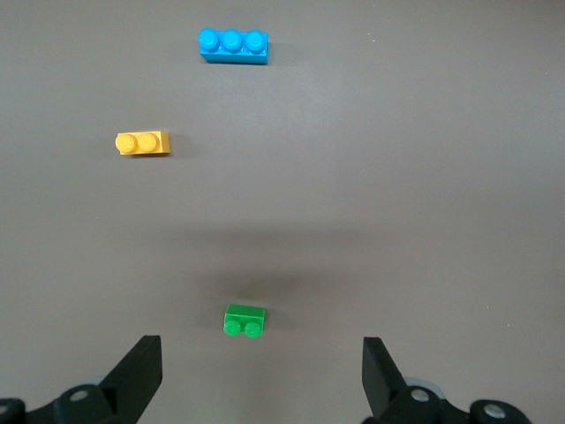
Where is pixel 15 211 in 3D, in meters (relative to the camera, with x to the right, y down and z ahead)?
(-0.433, -0.007, 0.545)

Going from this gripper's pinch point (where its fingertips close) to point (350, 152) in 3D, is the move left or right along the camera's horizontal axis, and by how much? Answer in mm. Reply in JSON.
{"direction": "right", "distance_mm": 113}

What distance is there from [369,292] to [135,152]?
0.435 meters

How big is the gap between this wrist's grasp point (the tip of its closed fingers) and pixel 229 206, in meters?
0.403

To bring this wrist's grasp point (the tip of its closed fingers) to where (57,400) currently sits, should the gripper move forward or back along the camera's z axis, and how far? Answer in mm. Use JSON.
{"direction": "back", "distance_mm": 61}

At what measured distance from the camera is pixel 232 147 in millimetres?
536

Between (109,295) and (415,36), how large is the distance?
641 millimetres

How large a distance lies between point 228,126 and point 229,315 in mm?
301

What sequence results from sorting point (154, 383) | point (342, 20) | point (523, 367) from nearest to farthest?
point (154, 383) < point (342, 20) < point (523, 367)

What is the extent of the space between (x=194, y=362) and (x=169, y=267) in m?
0.179

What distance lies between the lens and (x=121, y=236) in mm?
557

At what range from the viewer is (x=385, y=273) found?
22.81 inches

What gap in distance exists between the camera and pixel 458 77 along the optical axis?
52.5 centimetres

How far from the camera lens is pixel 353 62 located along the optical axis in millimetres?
518

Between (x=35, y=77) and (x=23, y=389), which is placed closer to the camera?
(x=35, y=77)

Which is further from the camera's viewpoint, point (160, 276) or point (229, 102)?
point (160, 276)

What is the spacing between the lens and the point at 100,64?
509 millimetres

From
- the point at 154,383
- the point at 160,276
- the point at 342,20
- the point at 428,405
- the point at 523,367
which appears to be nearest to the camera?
the point at 428,405

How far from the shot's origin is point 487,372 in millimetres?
619

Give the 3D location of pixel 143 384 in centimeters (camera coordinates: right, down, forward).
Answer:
(-5.6, 6.7, 13.5)

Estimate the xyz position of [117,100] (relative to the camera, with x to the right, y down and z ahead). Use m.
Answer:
(-0.256, -0.177, 0.519)

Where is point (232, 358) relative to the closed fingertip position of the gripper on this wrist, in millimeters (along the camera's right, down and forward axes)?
(-83, 189, 437)

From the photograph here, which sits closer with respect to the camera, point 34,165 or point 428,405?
point 428,405

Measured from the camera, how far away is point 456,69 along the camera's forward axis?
1.716ft

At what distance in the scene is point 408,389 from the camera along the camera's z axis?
0.107m

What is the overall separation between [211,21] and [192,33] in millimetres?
33

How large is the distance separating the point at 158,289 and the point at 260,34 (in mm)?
427
